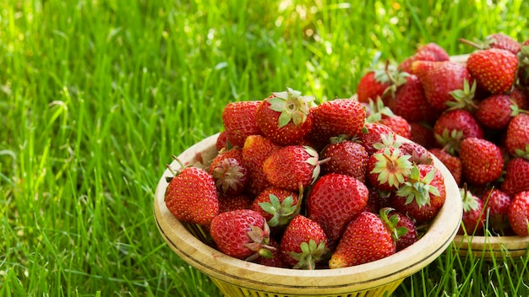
Roughly how long would you say the ripe strawberry located at (366, 240) is? -> I make the ripe strawberry located at (366, 240) about 4.8 centimeters.
What gripper opening do I need for the strawberry calyx located at (291, 106)? -> Maybe 2.6 centimeters.
Guess how far the strawberry calyx located at (291, 106) is from the lens. -> Close to 68.8 centimeters.
How far does the camera sit from the ripe strawberry located at (366, 240)? -> It's about 65.5 centimeters away.
